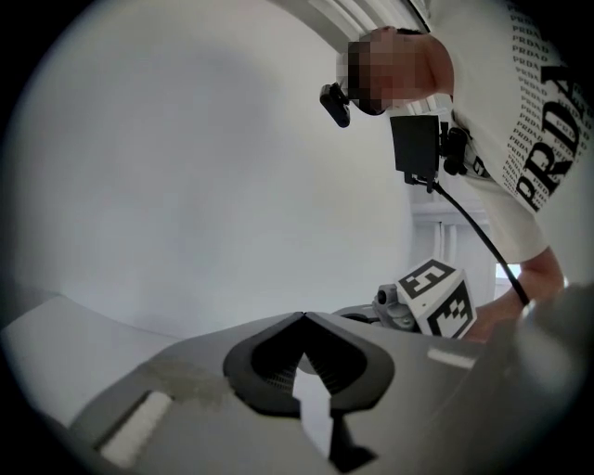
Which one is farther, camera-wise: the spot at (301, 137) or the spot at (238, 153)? The spot at (301, 137).
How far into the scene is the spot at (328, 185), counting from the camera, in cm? 49.4 cm.
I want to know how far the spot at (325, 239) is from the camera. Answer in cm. 49.8 cm.
